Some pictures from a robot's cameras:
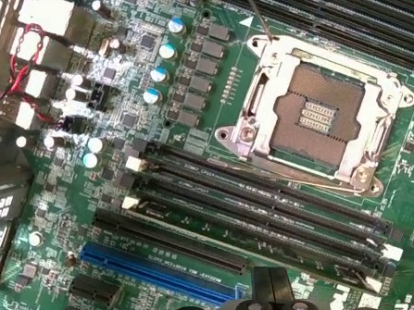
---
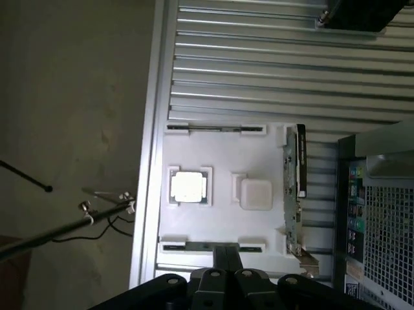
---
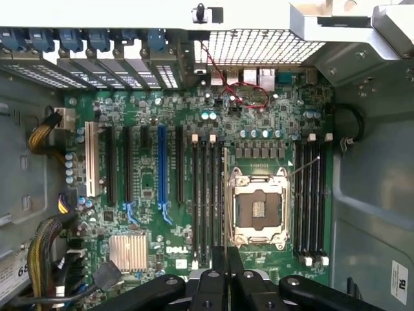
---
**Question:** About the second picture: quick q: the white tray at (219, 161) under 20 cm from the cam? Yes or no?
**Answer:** No

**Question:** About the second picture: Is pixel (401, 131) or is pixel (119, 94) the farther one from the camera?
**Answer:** pixel (119, 94)

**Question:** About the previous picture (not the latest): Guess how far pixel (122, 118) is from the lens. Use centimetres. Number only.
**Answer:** 127.9

